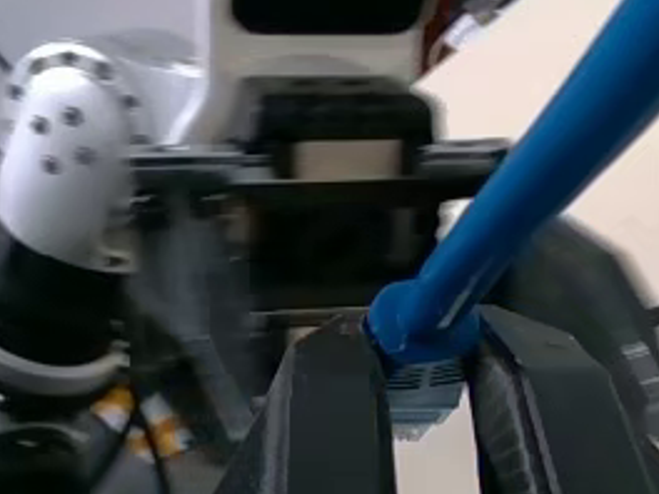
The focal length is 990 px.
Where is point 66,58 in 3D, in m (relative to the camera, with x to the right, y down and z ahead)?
(-0.077, -0.055, 0.287)

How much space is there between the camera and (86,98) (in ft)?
0.92

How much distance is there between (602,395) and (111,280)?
0.26 m

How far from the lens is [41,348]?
32.1 centimetres

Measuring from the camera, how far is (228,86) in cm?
20.0

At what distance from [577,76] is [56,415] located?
0.30m

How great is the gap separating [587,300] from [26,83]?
20.0 centimetres

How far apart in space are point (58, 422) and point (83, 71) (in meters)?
0.13

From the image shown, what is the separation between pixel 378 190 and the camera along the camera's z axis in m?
0.18

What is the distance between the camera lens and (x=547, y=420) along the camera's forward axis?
2.86 inches

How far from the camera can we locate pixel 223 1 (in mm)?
186

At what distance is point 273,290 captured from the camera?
0.18 m

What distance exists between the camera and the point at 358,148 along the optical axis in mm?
181

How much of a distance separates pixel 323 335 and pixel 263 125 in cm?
9.8

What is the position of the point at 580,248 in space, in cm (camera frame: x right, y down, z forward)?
(4.2, 0.0, 16.4)

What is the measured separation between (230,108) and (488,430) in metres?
0.13

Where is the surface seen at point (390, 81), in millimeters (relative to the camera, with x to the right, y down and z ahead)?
(12, -33, 199)

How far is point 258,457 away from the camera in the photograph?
7.1 cm
